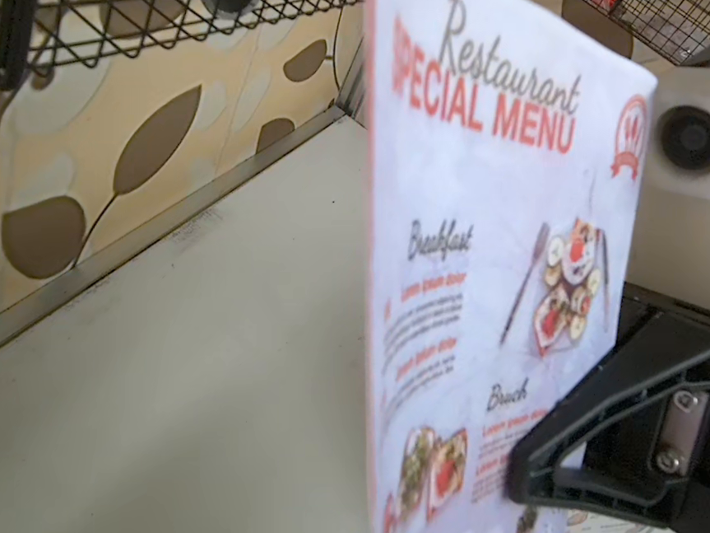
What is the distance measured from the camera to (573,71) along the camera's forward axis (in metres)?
0.11

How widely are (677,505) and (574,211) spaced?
118 mm

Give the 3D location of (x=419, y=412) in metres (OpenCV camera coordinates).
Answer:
(0.012, 0.024, 0.097)

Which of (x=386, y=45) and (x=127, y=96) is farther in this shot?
(x=127, y=96)

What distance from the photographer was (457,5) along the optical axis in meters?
0.08

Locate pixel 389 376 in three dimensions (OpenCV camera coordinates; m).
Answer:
(0.005, 0.015, 0.082)

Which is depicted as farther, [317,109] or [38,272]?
[317,109]

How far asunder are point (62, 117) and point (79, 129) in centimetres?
2.2

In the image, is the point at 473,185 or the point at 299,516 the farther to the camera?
the point at 299,516

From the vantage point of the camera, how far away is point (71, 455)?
1.278 ft

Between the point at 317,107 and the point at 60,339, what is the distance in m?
0.49

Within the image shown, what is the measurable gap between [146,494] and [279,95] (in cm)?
44.7

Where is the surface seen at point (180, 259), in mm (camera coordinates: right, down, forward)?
(-166, -7, 537)

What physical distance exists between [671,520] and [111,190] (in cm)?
46.1

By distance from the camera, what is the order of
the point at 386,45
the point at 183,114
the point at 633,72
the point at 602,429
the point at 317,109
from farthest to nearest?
1. the point at 317,109
2. the point at 183,114
3. the point at 602,429
4. the point at 633,72
5. the point at 386,45

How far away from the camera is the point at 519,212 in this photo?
11.4cm

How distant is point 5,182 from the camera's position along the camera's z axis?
14.73 inches

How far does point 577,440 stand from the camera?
15.7cm

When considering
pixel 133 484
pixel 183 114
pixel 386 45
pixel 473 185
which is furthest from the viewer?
pixel 183 114

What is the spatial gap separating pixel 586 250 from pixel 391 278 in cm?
8.7

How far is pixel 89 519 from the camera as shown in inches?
14.51

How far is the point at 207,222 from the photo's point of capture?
1.901 ft

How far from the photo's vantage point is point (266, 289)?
1.821ft
